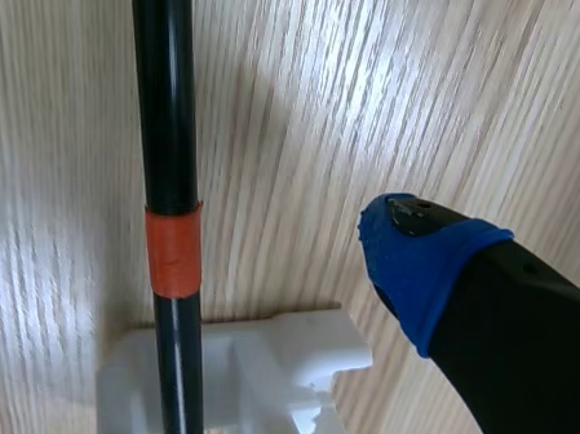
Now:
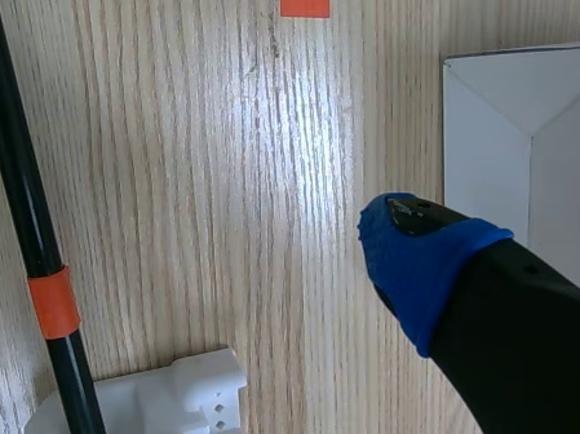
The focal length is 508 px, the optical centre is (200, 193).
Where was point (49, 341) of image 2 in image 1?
[160, 297]
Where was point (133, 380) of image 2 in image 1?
[229, 333]
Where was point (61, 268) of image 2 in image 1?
[195, 206]
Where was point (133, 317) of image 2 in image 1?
[244, 259]
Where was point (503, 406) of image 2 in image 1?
on the gripper
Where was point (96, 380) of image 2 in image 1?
hidden
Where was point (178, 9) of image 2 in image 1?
out of view
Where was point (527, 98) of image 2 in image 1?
out of view
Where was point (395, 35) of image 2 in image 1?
out of view
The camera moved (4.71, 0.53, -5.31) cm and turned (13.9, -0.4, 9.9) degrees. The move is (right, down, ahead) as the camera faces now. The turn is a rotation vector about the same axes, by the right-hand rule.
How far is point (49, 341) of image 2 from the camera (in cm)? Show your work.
In image 1: (160, 297)
Lens distortion: small
Without the rotation = (160, 297) rotated by (-13.9, 0.4, -9.9) degrees = (192, 440)
Parallax in x = 192 - 49 = 143 px
Pixels from centre = 192 - 200 = -8 px
Depth = (focal length · move right - pixels from centre · move ahead) / parallax = (508 · 4.71 - (-8) · (-5.31)) / 143 = (2392.68 - 42.48) / 143 = 2350.2 / 143 = 16.4 cm
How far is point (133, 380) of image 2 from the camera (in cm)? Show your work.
In image 1: (229, 333)
Lens distortion: small
Without the rotation = (229, 333) rotated by (-13.9, 0.4, -9.9) degrees = (273, 469)
Parallax in x = 273 - 133 = 140 px
Pixels from centre = 273 - 200 = 73 px
Depth = (focal length · move right - pixels from centre · move ahead) / parallax = (508 · 4.71 - 73 · (-5.31)) / 140 = (2392.68 - (-387.63)) / 140 = 2780.31 / 140 = 19.9 cm
